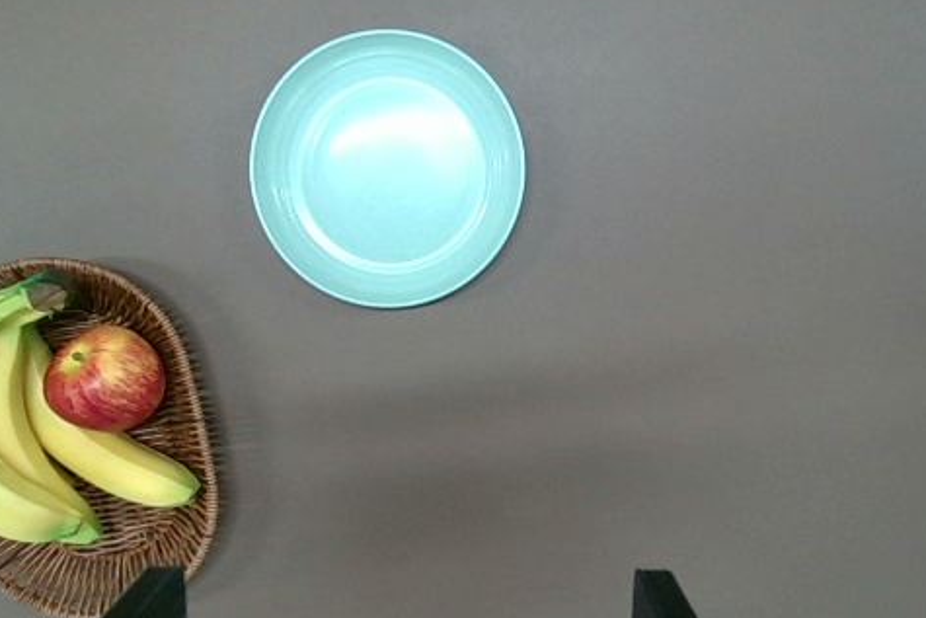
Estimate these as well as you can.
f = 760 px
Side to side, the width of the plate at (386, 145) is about one hundred ninety-seven millimetres.
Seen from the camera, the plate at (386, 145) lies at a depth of five hundred sixty millimetres.
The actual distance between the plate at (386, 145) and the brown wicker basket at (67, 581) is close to four hundred twenty-five millimetres.
